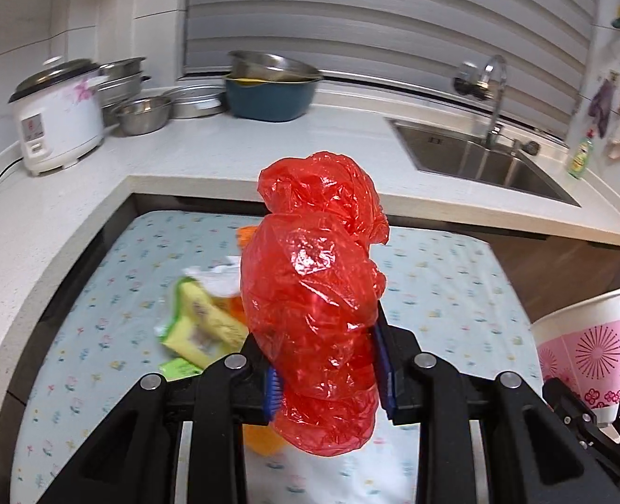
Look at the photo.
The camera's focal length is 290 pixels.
The 3D distance between the spot at pixel 391,139 and the spot at pixel 301,444 comes to 713 mm.
Along the camera's viewing axis, the spot at pixel 301,444 is 99 mm out.
From the viewpoint of this photo, the spot at pixel 521,283 is 622 mm away.
The spot at pixel 521,283 and the spot at pixel 215,346 are 749 mm apart.
From the viewpoint of this photo, the spot at pixel 88,294 is 334 mm away.
The spot at pixel 391,139 appears at a camera distance of 675 mm.
